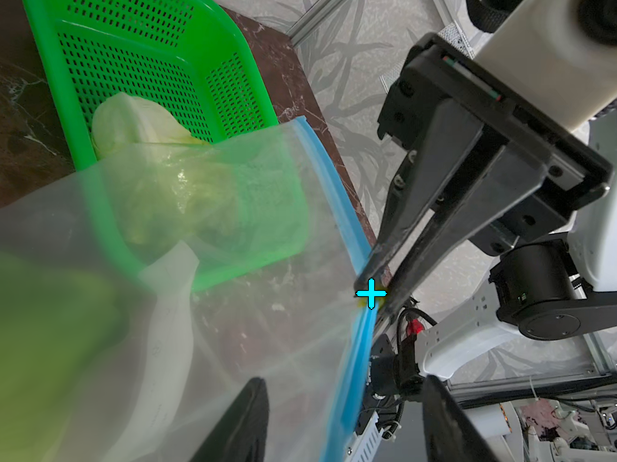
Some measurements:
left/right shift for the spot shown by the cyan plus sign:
right: 1.0 centimeters
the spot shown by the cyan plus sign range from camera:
12.2 centimeters
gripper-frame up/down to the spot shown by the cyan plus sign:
up: 0.8 centimeters
